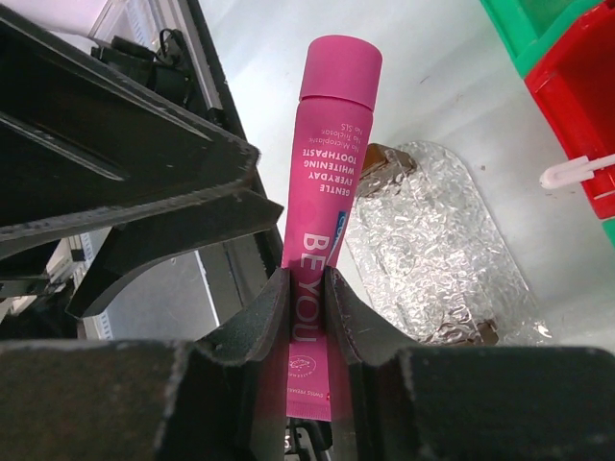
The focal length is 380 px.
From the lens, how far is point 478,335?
0.283m

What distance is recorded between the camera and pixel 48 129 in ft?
0.327

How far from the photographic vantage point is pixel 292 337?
140 millimetres

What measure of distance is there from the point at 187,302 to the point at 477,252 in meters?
0.444

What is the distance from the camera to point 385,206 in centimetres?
38.8

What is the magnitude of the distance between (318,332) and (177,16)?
61.7cm

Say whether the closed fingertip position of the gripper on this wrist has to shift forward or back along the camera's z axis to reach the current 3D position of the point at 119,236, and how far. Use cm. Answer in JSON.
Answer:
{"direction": "forward", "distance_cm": 4.5}

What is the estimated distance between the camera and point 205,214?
7.67 inches

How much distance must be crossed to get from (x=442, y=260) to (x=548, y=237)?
0.089 metres

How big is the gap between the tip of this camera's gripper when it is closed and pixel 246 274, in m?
0.381

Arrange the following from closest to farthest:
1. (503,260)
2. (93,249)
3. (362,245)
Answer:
1. (503,260)
2. (362,245)
3. (93,249)

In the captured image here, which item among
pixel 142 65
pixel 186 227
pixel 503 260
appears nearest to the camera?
pixel 186 227

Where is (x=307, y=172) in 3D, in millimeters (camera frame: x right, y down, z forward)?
(-1, -21, 131)

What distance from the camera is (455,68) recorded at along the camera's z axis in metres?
0.345

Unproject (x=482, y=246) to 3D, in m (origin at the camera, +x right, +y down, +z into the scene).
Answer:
(0.153, 0.012, 0.336)

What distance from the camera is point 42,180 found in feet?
0.324

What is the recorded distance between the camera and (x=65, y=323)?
0.749 metres

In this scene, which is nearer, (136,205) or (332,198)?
(136,205)

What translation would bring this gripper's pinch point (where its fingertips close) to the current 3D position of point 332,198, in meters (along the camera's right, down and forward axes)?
(0.009, -0.029, -0.018)

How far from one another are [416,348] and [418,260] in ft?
1.148

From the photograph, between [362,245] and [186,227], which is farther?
[362,245]

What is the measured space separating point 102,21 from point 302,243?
0.851 meters

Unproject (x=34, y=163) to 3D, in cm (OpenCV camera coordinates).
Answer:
(-7.4, -1.8, 9.8)

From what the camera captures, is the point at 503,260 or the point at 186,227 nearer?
the point at 186,227

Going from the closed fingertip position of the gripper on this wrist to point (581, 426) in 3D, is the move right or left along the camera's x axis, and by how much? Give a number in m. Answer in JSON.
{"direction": "right", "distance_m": 0.023}

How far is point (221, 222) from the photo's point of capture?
0.195 meters
